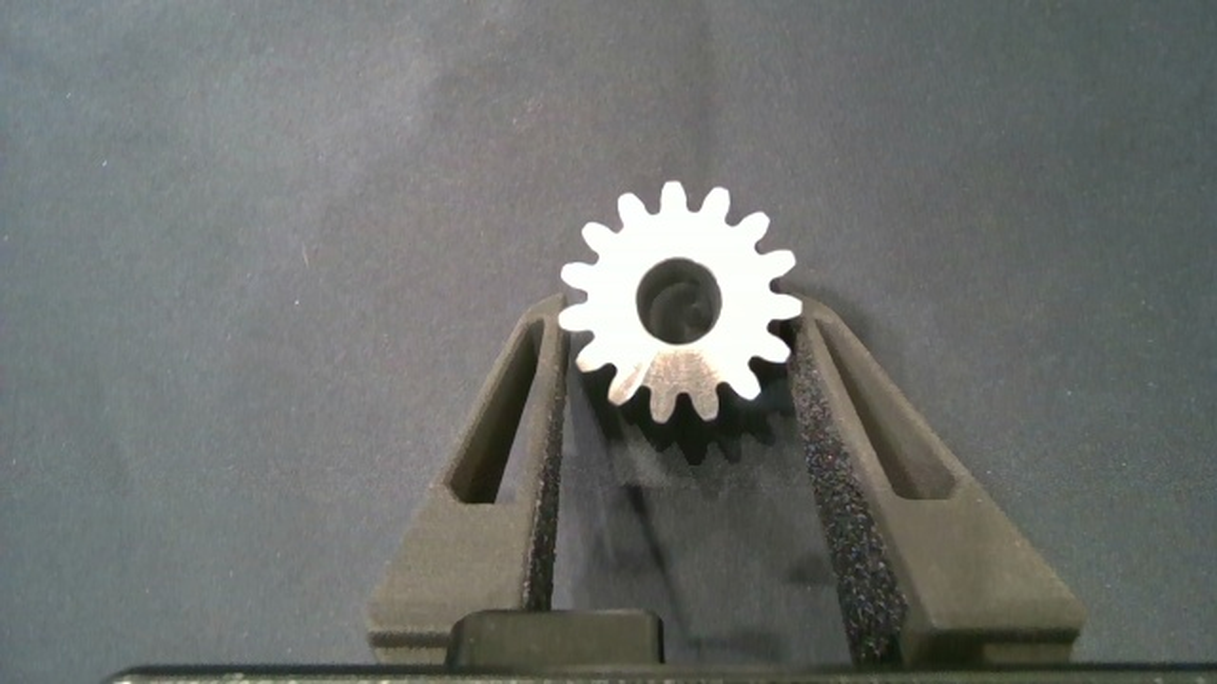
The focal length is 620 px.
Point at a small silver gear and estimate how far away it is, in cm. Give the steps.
Pixel: (681, 268)
Opposite edges: (613, 365), (767, 220)
Span in pixels = sqrt((767 - 613)^2 + (365 - 220)^2) = 212 px
Actual span ≈ 3.7 cm
Depth = focal length * actual span / span in pixels = 620 * 3.7 / 212 = 10.8 cm
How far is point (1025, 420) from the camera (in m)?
0.126
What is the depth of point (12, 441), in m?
0.143
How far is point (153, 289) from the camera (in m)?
0.141
